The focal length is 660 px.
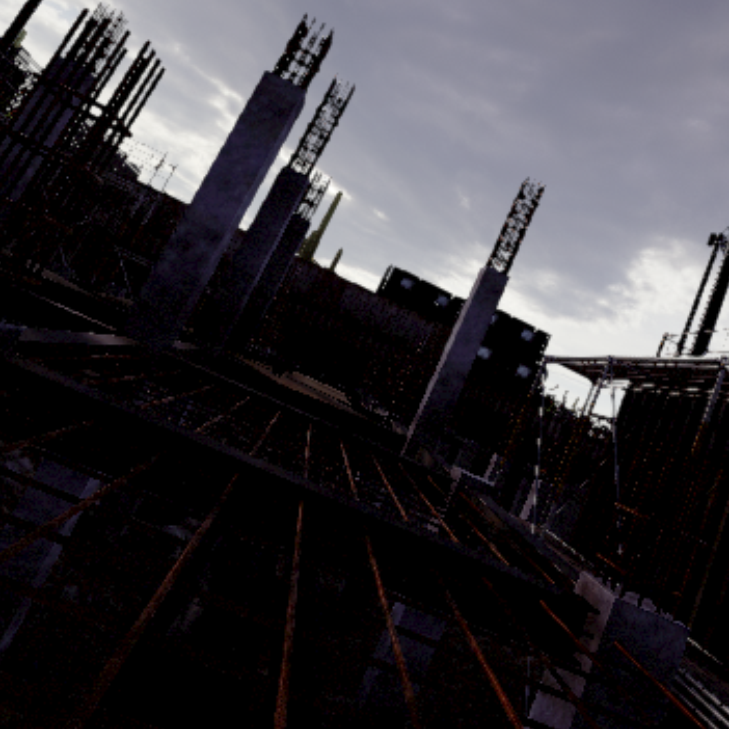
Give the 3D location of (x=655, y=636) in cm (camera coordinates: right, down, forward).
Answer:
(202, 184, 470)

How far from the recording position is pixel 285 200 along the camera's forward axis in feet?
47.1

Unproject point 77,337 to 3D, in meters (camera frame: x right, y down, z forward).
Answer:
(-2.76, -0.35, 7.12)

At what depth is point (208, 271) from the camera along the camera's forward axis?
31.6 ft

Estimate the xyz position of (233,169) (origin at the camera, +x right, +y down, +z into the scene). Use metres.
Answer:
(-1.80, -2.78, 9.36)

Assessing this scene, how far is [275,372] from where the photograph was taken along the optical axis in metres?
15.2

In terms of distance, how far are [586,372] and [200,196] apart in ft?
36.5

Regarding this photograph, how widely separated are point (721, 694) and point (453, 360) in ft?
26.7

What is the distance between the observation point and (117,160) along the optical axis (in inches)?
1388

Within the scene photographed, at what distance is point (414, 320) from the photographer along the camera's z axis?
4188 cm

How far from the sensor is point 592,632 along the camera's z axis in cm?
480

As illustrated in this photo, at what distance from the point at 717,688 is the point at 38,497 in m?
8.53

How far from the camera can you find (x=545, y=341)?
150 ft

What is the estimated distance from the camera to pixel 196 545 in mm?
3107

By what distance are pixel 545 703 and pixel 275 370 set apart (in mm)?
10872

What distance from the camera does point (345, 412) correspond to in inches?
584
